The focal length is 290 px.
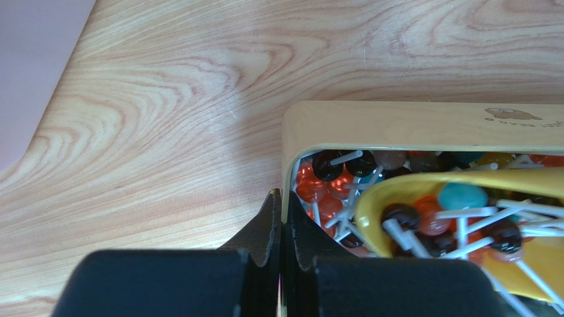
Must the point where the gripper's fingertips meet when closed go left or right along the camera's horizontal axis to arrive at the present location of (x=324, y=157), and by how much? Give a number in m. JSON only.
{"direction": "right", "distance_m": 0.018}

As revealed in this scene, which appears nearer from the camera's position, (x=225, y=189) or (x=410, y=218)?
(x=410, y=218)

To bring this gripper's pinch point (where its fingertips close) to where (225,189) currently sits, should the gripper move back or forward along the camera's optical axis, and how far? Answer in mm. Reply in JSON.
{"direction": "forward", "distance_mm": 31}

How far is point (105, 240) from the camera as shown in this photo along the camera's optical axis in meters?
0.197

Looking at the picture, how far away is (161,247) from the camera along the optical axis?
0.200 meters

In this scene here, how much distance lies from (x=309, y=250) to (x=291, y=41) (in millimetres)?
109

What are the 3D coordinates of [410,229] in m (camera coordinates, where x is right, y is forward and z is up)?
(0.052, 0.118, -0.028)

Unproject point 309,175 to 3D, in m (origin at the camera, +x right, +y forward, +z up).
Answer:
(0.011, 0.136, -0.007)

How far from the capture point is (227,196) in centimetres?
18.3

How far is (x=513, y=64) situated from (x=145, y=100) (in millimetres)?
198

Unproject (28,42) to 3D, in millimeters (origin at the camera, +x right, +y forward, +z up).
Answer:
(-125, 138, 57)

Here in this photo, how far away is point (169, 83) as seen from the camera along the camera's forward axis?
15.2 centimetres

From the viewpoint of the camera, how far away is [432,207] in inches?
4.67

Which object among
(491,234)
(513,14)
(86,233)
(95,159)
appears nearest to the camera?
(491,234)

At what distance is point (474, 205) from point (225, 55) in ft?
0.436

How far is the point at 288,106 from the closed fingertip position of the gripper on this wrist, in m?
0.050

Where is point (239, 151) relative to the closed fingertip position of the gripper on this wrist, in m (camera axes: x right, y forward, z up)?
(-0.027, 0.020, 0.025)

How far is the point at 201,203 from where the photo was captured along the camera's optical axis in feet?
0.607

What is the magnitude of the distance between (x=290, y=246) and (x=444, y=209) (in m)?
0.074

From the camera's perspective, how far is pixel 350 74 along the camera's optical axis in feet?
0.494

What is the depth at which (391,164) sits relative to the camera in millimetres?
129

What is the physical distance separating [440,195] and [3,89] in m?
0.219

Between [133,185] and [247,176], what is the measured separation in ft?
0.239

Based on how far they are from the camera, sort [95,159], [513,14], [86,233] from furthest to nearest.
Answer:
[86,233]
[95,159]
[513,14]

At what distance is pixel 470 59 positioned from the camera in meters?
0.148

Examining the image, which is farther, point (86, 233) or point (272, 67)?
point (86, 233)

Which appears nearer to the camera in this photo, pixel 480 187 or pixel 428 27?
pixel 480 187
